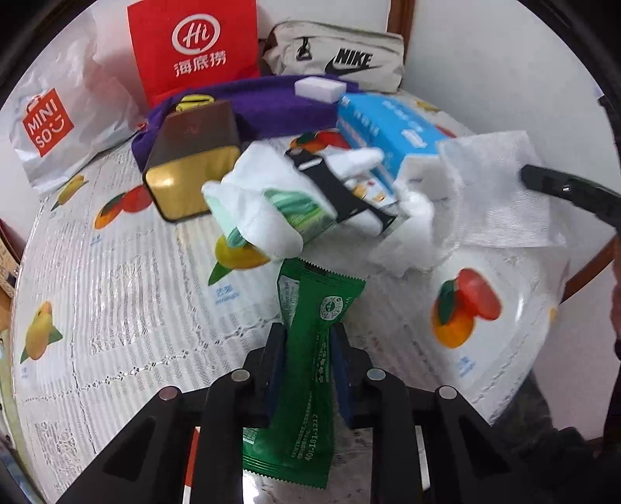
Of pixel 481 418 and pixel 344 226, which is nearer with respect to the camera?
pixel 481 418

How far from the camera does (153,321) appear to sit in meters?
0.14

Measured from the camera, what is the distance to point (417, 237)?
6.53 inches

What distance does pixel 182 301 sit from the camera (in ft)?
0.48

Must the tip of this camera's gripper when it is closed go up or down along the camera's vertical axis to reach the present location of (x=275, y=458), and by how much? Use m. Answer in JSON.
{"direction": "down", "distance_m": 0.049}

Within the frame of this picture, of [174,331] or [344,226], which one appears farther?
[344,226]

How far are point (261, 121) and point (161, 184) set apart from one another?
0.505 feet

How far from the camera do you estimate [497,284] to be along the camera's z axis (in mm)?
165

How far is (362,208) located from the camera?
0.16m

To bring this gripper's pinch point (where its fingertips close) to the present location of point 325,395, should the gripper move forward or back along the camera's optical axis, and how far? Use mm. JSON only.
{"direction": "back", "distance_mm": 28}

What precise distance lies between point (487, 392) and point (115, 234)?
1.134ft

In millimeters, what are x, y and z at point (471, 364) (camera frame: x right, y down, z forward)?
(117, 67, 129)

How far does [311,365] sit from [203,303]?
84 millimetres

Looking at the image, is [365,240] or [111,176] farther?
[111,176]

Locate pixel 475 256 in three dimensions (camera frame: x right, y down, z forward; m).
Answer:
(0.156, -0.012, 0.180)

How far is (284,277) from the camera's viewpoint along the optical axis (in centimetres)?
13.0

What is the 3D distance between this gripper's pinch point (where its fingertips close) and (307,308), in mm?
17

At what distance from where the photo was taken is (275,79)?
1.133 feet

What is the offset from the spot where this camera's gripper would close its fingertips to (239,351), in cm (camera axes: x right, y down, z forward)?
(-4.0, 1.4, 0.2)

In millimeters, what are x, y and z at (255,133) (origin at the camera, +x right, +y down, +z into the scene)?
(-62, -165, 250)

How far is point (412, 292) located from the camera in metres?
0.16

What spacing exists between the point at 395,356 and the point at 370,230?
0.09 m

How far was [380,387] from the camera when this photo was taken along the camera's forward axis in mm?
70

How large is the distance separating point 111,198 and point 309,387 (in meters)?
0.29

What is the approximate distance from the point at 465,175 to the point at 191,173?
19.1 cm

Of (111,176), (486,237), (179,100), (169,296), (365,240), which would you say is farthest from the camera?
(179,100)

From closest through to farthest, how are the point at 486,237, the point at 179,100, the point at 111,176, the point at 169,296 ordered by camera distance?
the point at 486,237, the point at 169,296, the point at 111,176, the point at 179,100
